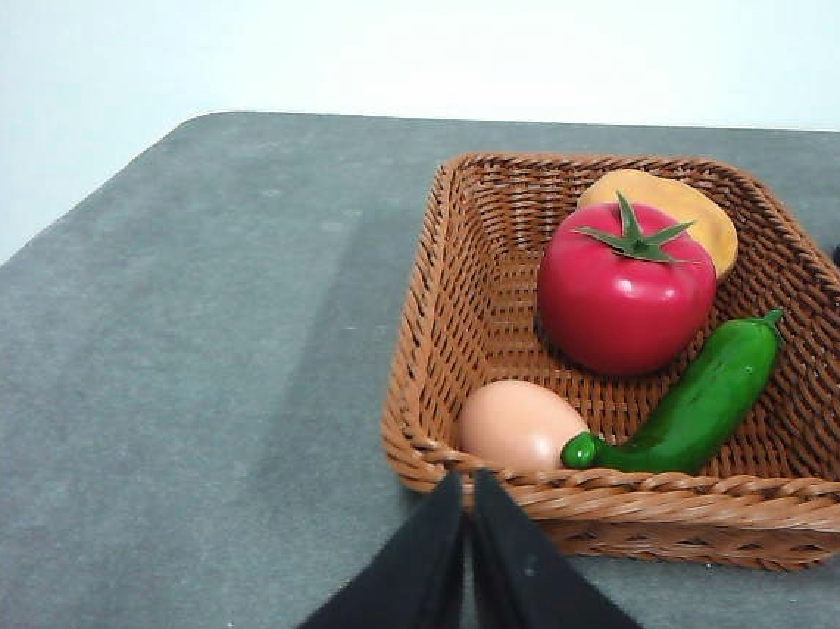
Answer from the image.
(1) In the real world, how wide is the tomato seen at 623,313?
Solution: The width of the tomato seen at 623,313 is 3.0 in.
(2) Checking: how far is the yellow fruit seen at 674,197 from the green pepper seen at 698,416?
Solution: The vector from the yellow fruit seen at 674,197 to the green pepper seen at 698,416 has a length of 5.9 in.
